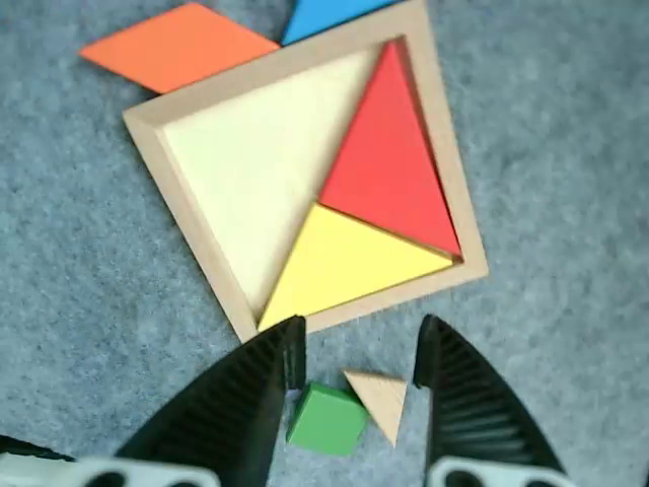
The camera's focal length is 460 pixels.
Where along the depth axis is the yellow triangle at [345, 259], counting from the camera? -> 203mm or so.
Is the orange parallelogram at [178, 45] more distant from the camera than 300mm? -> no
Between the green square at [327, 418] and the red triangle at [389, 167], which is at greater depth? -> Looks like the green square.
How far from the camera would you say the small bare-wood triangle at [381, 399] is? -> 231mm from the camera.
